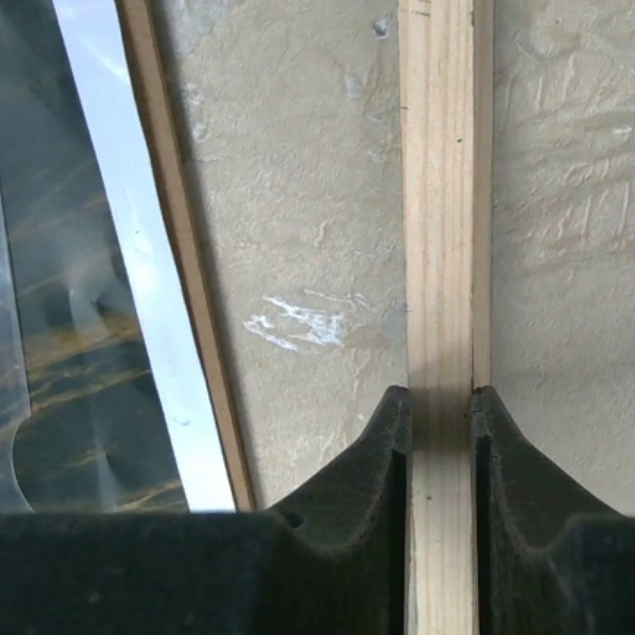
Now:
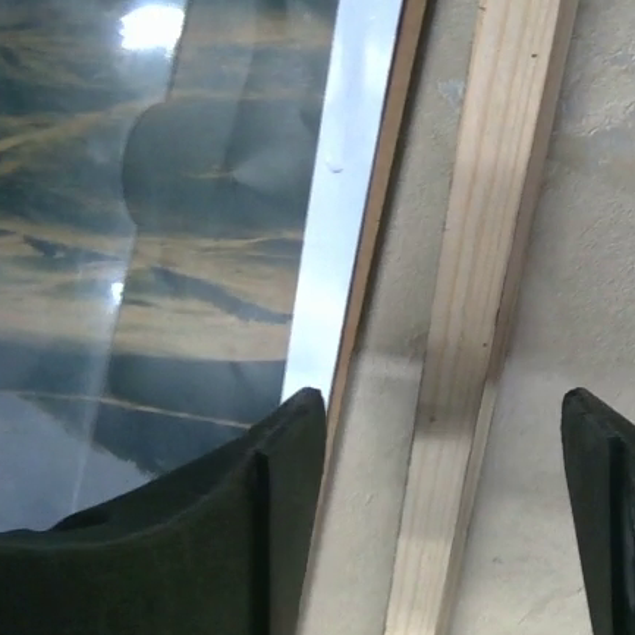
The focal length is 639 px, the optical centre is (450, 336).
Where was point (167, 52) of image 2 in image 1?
[21, 377]
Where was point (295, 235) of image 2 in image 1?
[175, 484]
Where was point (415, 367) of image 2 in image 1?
hidden
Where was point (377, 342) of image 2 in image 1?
hidden
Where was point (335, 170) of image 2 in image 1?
[184, 424]
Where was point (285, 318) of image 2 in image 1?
hidden
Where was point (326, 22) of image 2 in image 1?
[130, 314]
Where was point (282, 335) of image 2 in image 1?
hidden
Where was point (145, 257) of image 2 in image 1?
hidden
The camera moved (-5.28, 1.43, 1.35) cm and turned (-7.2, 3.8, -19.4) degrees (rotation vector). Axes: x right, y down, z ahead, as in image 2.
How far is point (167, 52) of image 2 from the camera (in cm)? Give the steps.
In image 1: (21, 377)
Lens distortion: small
With the camera's turn undone = (21, 377) rotated by (7.2, -3.8, 19.4) degrees = (-24, 136)
Shift in x = -24 - 167 = -191 px
Pixels from centre = -24 - 450 = -474 px
Depth = (focal length · move right - pixels from centre · move ahead) / shift = (639 · (-5.28) - (-474) · 1.35) / (-191) = (-3373.92 - (-639.9)) / (-191) = -2734.02 / (-191) = 14.3 cm
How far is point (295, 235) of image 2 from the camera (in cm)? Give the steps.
In image 1: (175, 484)
Lens distortion: small
With the camera's turn undone = (175, 484) rotated by (7.2, -3.8, 19.4) degrees = (106, 298)
Shift in x = 106 - 295 = -189 px
Pixels from centre = 106 - 450 = -344 px
Depth = (focal length · move right - pixels from centre · move ahead) / shift = (639 · (-5.28) - (-344) · 1.35) / (-189) = (-3373.92 - (-464.4)) / (-189) = -2909.52 / (-189) = 15.4 cm
